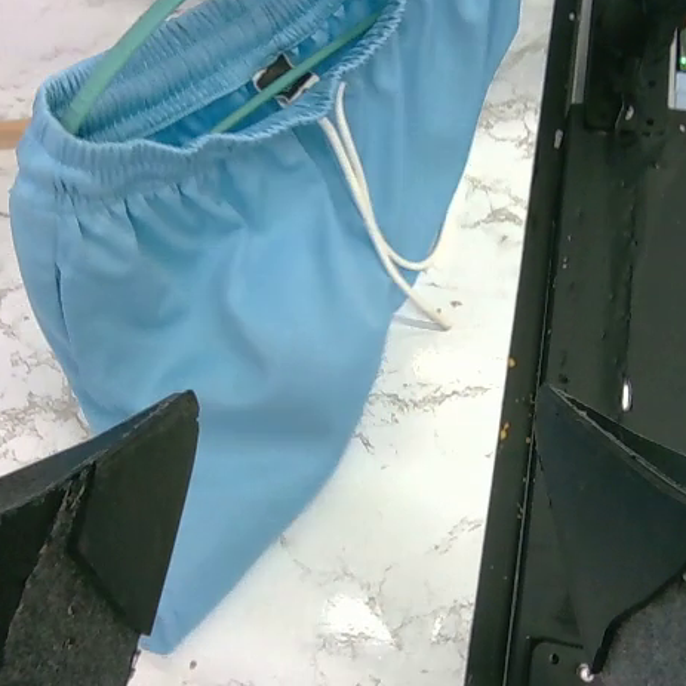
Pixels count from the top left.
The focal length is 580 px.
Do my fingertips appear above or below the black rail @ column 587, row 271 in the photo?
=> below
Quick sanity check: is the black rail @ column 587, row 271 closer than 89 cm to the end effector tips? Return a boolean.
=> true
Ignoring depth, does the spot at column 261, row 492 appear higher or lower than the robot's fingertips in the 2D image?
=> lower
